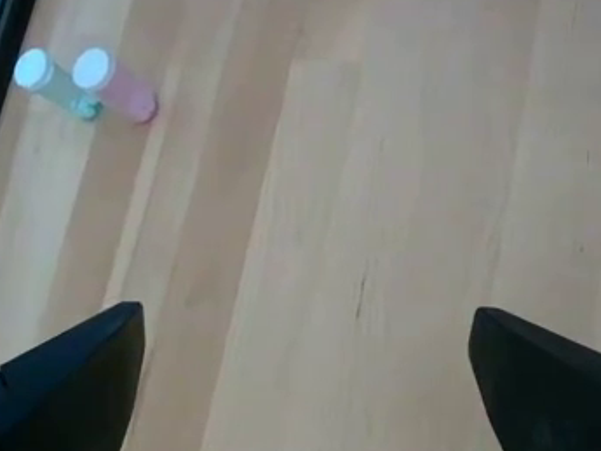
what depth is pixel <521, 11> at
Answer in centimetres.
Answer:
33.0
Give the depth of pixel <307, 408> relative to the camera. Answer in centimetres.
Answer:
31.4
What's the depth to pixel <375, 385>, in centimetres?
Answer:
30.6
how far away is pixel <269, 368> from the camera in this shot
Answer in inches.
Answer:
12.8
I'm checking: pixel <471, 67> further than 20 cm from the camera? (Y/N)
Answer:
Y.
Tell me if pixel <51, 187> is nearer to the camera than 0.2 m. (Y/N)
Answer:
N.
